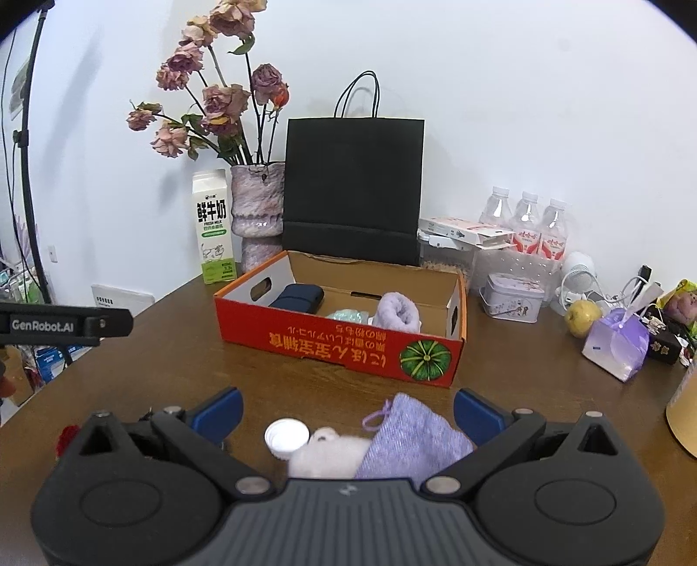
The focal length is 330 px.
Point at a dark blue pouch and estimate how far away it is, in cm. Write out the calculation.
Pixel: (301, 298)
Edge pixels: (279, 294), (322, 301)
Size in pixels = sqrt((322 - 279)**2 + (301 - 294)**2) = 44 px
True size ~ 7.0 cm
Depth = focal length * true size / size in pixels = 330 * 7.0 / 44 = 52.5 cm
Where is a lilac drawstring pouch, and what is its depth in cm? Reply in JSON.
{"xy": [414, 440], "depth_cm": 22.1}
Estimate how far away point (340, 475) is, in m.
0.212
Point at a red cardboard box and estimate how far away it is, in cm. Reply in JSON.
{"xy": [340, 344], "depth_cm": 38.0}
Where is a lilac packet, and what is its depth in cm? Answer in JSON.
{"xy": [617, 344], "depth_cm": 36.8}
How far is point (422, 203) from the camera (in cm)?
61.4
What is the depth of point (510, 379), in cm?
38.3
